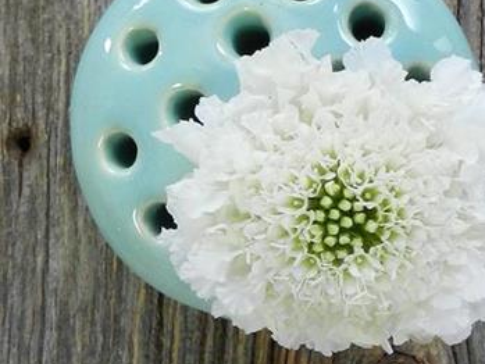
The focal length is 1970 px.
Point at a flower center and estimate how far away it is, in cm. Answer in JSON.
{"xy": [345, 214], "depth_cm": 35.8}
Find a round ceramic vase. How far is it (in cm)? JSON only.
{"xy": [204, 52], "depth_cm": 40.3}
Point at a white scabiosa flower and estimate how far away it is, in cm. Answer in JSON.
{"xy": [350, 197], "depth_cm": 35.8}
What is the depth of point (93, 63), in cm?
41.3
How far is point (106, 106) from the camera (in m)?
0.41
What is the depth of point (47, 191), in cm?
45.0
